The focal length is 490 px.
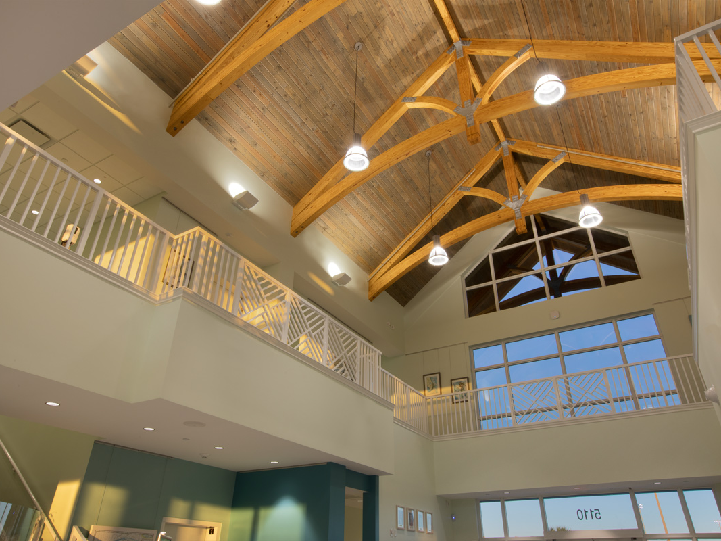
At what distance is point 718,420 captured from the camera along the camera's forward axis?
8.12m

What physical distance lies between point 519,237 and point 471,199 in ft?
5.94

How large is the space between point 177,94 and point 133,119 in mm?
1075

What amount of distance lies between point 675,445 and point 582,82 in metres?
6.48

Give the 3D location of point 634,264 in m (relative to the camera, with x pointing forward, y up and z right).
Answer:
(11.92, 0.16, 6.72)

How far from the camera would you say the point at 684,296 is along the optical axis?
1078cm

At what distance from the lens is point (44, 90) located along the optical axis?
6.65 m

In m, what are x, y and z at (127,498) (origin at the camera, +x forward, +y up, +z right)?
(6.88, -3.13, -3.20)

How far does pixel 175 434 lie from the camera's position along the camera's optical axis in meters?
6.33

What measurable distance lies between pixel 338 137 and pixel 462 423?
282 inches

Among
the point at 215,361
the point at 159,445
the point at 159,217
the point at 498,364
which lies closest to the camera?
the point at 215,361

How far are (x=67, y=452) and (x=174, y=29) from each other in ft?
20.8

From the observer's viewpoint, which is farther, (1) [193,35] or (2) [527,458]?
(2) [527,458]

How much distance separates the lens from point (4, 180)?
8.48 meters

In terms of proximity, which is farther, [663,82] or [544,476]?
[544,476]

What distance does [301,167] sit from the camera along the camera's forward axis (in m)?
10.3

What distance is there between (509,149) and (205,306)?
28.4ft

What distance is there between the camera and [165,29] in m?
7.65

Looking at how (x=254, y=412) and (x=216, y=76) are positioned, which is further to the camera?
(x=216, y=76)

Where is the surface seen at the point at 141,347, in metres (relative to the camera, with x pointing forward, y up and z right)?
(5.38, -0.83, -2.35)

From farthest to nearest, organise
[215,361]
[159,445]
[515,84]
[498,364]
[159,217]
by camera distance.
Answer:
[498,364] > [515,84] > [159,217] > [159,445] > [215,361]

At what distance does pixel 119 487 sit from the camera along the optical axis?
6.81 m

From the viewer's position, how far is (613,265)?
12.2 metres
